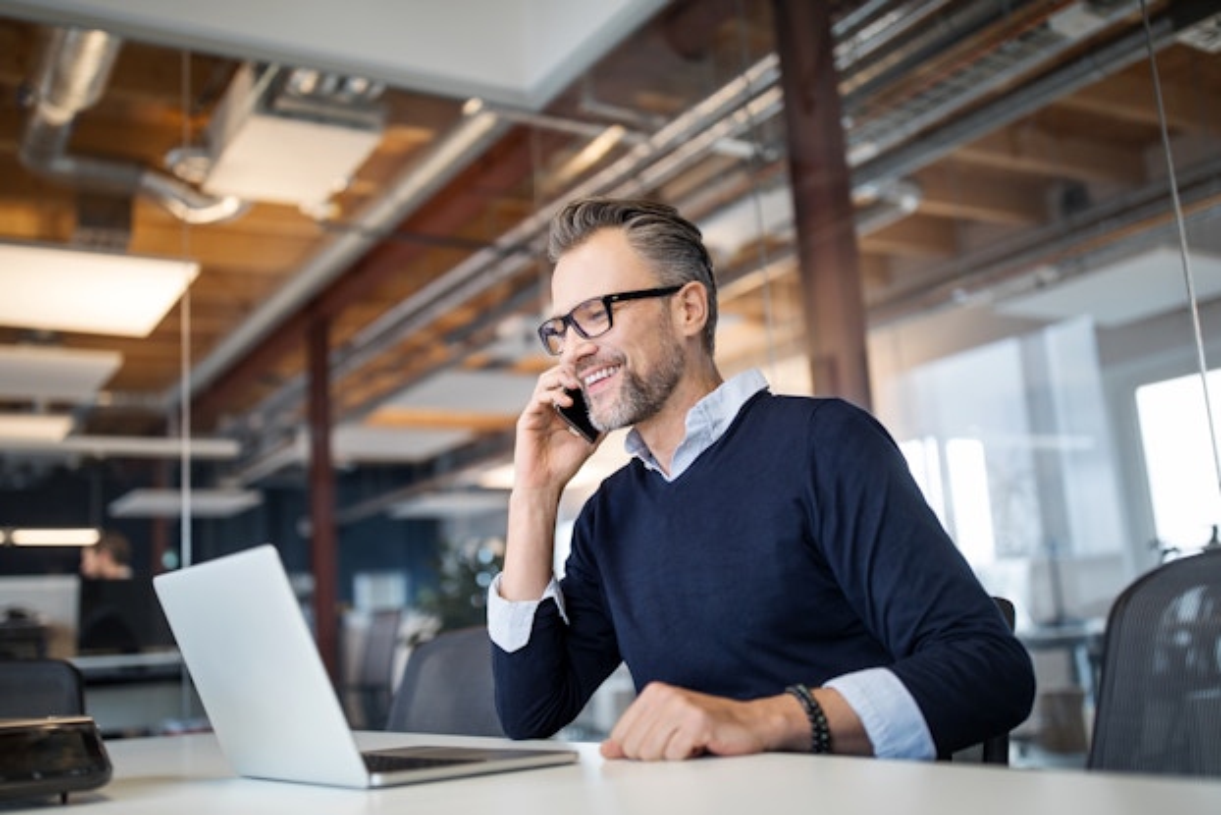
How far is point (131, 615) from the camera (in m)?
4.49
